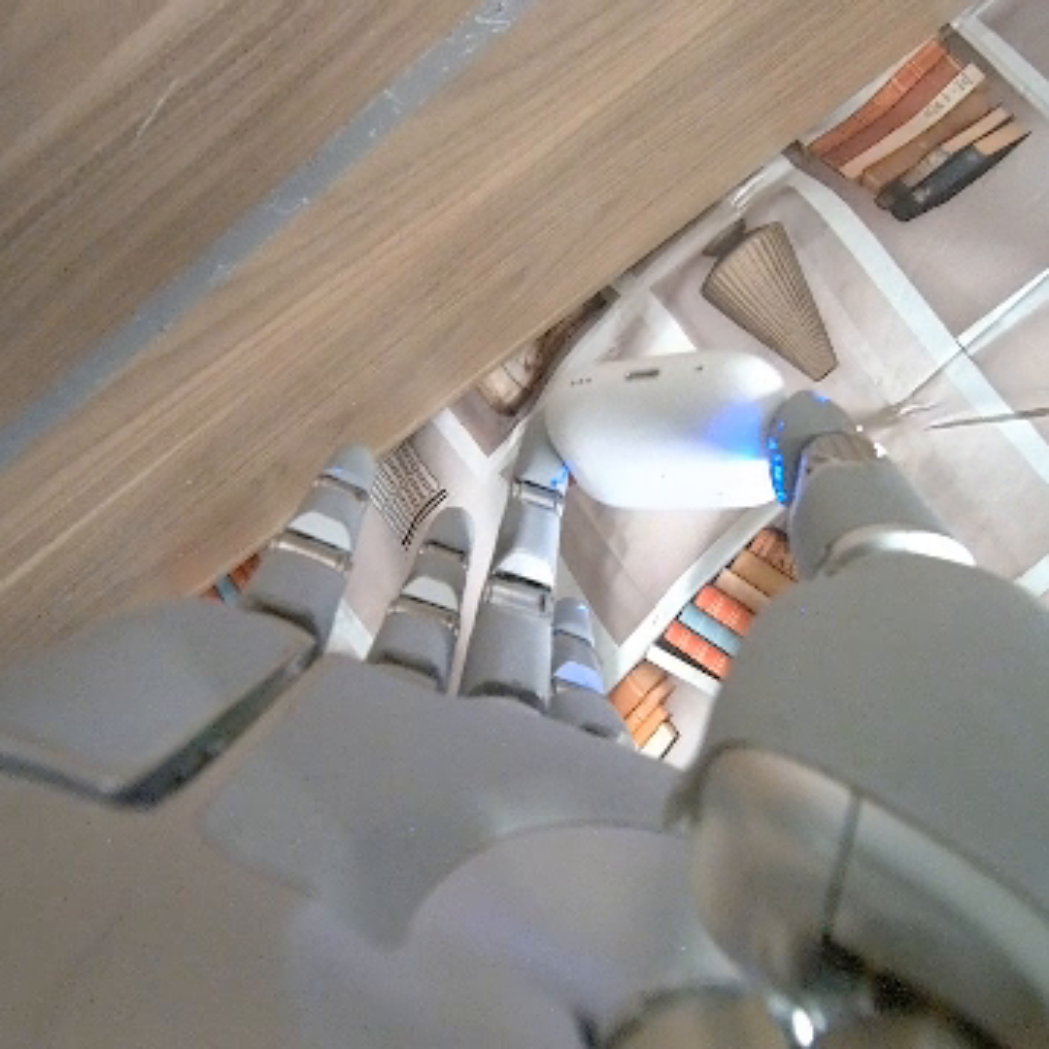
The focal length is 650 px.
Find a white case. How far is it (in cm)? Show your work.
Location: (665, 429)
Edges: (668, 354), (668, 511)
Apparent size = 511 - 354 = 157 px
Real size ≈ 3.5 cm
Depth = focal length × real size / apparent size = 650 × 3.5 / 157 = 14.5 cm
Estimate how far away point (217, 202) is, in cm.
30.1
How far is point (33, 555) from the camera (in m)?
0.433
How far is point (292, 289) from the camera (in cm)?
36.7
